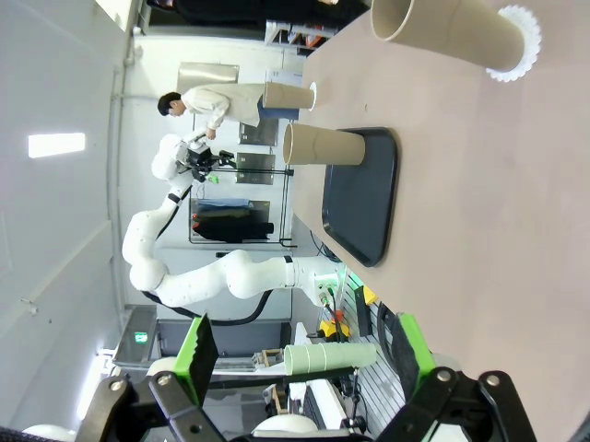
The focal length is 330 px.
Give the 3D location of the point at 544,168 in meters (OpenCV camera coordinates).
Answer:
(0.242, -0.060, 0.266)

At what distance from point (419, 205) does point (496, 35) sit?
284mm

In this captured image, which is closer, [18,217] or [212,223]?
[18,217]

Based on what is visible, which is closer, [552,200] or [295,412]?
[552,200]

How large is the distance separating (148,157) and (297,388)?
11.898 feet

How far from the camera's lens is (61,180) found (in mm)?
2471

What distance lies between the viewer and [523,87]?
11.03 inches

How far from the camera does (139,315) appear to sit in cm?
463.5

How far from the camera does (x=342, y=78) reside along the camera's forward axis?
78.9 centimetres

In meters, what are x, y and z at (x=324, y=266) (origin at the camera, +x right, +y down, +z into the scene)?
(0.083, 0.127, 1.144)

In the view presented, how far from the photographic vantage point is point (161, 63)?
148.00 inches

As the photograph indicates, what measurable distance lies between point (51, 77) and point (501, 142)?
3.026 m

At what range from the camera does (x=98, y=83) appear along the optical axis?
296.5 cm

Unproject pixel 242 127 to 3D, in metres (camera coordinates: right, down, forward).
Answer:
(-0.745, -1.338, 4.200)

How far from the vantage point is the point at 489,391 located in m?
0.080

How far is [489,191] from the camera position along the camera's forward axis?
347 mm

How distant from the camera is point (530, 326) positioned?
276mm

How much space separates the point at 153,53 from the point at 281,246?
3204 millimetres

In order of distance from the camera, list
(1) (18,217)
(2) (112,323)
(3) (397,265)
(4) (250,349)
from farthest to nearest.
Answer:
1. (4) (250,349)
2. (2) (112,323)
3. (1) (18,217)
4. (3) (397,265)

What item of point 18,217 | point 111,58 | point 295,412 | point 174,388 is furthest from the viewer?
point 111,58

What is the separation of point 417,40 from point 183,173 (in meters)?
1.031

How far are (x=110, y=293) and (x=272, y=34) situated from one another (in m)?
3.739
